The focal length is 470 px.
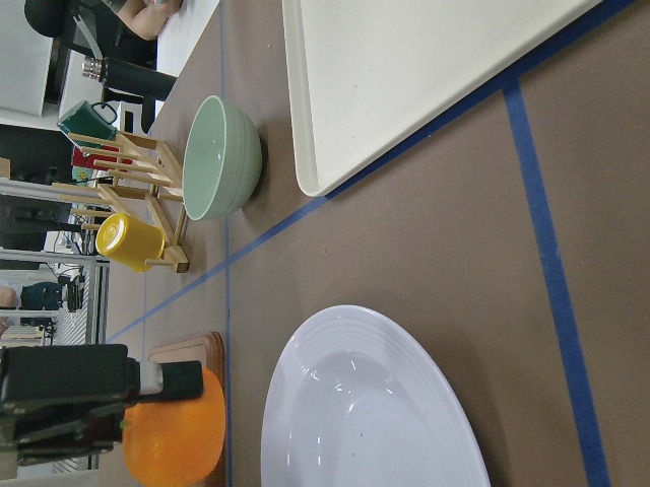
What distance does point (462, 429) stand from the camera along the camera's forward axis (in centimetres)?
21.6

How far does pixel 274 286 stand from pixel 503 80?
284mm

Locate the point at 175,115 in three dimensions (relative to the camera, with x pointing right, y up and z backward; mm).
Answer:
(-268, 226, -836)

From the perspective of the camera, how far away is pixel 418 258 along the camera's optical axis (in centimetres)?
30.0

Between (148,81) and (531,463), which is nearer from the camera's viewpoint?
(531,463)

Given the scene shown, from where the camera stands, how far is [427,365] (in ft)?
0.781

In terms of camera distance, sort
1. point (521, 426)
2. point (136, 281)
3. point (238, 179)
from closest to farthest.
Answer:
point (521, 426)
point (238, 179)
point (136, 281)

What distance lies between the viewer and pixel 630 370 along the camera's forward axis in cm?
19.3

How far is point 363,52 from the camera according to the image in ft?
1.207

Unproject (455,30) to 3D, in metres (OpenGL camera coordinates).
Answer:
(0.080, 0.130, -0.289)

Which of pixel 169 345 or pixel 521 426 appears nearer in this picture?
pixel 521 426

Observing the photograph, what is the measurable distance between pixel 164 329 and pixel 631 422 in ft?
2.292

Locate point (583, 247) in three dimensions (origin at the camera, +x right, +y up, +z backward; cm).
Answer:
(11.8, -0.2, -21.3)

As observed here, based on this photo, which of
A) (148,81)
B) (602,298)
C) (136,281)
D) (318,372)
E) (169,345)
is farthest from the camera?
(148,81)

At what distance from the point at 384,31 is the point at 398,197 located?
12.9cm

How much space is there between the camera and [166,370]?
27.6 cm

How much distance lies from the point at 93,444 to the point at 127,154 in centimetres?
59.0

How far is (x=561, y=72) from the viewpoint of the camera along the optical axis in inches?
9.05

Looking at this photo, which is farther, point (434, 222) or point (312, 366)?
point (312, 366)

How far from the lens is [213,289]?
1.956ft

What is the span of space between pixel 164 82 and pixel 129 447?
110.2cm

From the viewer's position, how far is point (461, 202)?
0.275 meters

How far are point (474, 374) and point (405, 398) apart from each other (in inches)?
1.75
